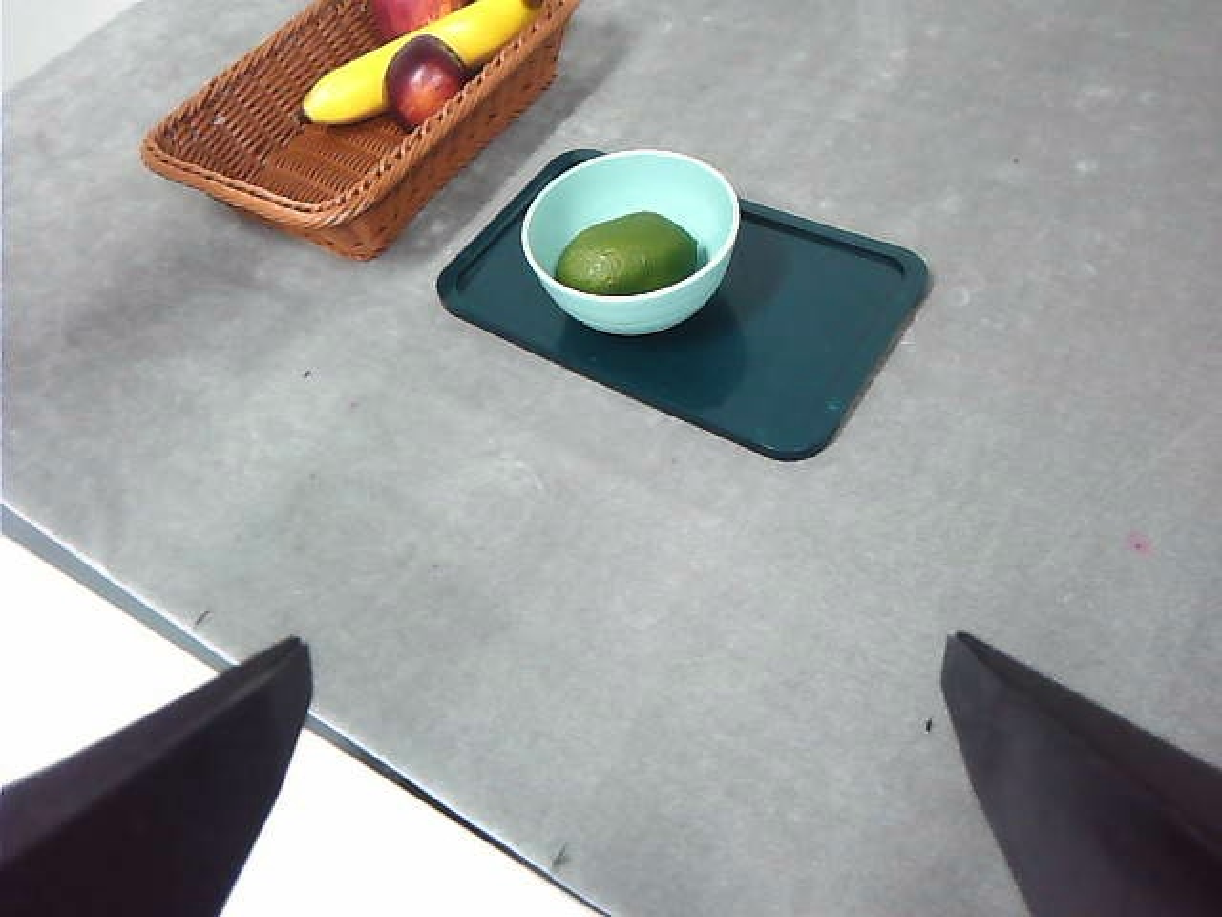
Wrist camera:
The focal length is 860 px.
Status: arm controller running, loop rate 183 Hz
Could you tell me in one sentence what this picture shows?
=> An open gripper faces a grey table with a green fruit in a light teal bowl on a dark tray, next to a brown woven basket of fruit.
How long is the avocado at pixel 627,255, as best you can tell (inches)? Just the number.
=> 3.1
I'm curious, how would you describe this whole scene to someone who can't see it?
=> A grey tabletop holds a dark teal tray with a pale teal bowl on it, and a green fruit sits inside the bowl. At the upper left is a brown woven basket containing a yellow banana, a dark red plum-like fruit and another reddish fruit that is partly cut off. Two dark gripper fingers reach in from the lower corners, and most of the table between them is empty.
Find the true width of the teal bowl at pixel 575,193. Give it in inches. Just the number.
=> 4.7
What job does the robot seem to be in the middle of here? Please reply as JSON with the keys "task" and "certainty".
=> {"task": "probably moving fruit between containers, though the gripper is open and nothing is being held", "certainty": "low"}
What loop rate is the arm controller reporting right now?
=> The arm controller is reporting a loop rate of 183 Hz.
